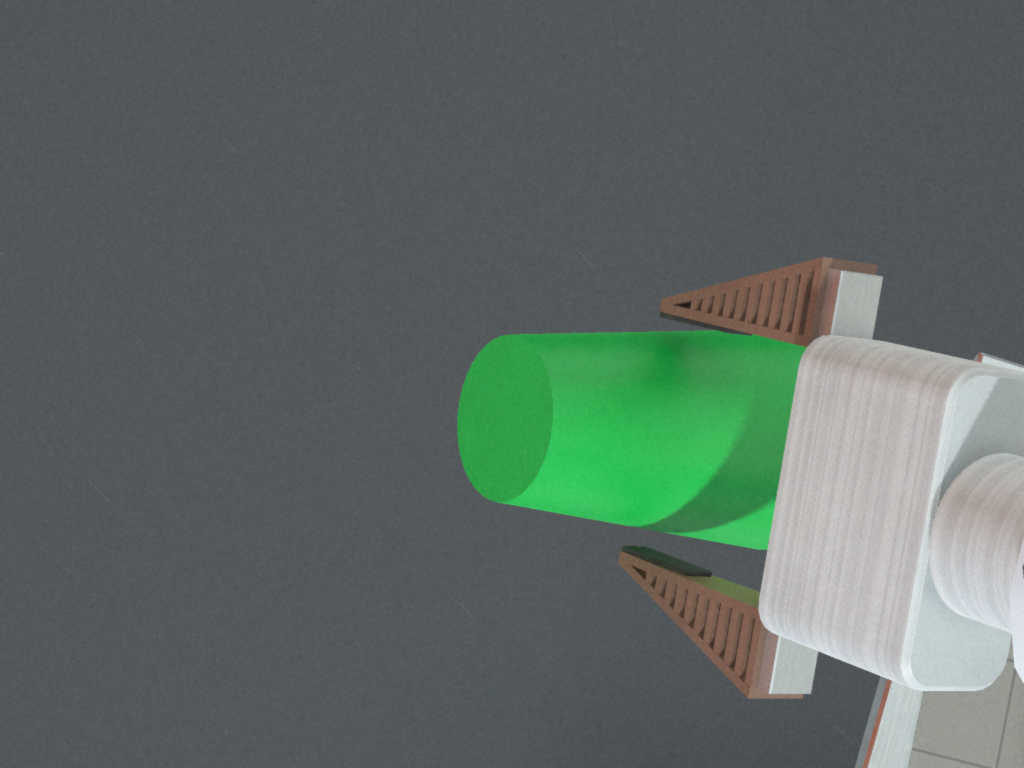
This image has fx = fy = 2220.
- How far are the cup @ [633, 428] and the point at [703, 47] from each other? A rough figure will do.
- 118 cm
- How far into the scene is the cup @ [633, 428], counting from the camera? A rough figure will do.
- 66 cm
- Please tell me the depth of the point at [703, 47] as seen from the camera. A rough figure will do.
- 180 cm
